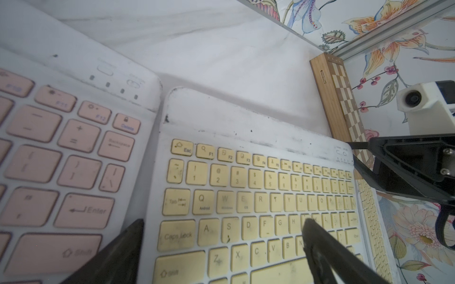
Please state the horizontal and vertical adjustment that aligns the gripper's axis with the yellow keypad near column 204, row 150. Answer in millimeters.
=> 14 millimeters to the left and 32 millimeters up.
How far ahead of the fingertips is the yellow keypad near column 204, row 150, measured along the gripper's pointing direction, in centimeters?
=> About 3.1 centimeters.
